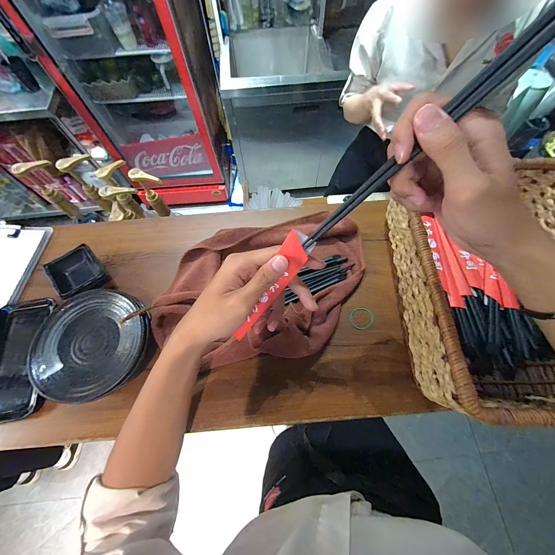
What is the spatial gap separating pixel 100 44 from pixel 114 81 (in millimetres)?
150

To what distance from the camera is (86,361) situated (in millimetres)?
328

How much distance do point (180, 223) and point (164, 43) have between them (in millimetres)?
1247

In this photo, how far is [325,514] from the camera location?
27.7 centimetres

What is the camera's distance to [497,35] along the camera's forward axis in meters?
0.545

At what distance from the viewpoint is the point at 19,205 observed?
66.54 inches

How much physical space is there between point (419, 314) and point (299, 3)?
1.695 m

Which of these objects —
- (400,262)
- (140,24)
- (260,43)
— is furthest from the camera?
(260,43)

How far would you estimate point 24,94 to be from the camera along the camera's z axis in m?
1.161

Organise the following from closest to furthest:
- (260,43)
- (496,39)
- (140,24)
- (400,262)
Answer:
(400,262), (496,39), (140,24), (260,43)

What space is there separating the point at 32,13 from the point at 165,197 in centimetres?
86.9

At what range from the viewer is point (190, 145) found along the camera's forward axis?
156.2 centimetres

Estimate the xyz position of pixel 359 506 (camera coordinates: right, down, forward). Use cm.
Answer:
(10.9, 30.2, 32.7)

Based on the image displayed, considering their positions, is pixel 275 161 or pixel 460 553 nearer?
pixel 460 553

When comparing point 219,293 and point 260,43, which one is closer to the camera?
point 219,293

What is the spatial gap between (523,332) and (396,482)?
34.9 cm

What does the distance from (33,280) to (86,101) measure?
1366mm

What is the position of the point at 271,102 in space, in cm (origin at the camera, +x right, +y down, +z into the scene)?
(-3.0, -91.1, 131.4)

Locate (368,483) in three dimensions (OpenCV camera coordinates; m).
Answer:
(0.158, 0.359, 0.430)

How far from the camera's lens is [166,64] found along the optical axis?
3.964ft

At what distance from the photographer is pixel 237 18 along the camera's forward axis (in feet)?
4.497

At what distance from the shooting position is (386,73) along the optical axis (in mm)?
648

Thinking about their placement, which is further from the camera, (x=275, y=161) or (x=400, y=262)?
(x=275, y=161)
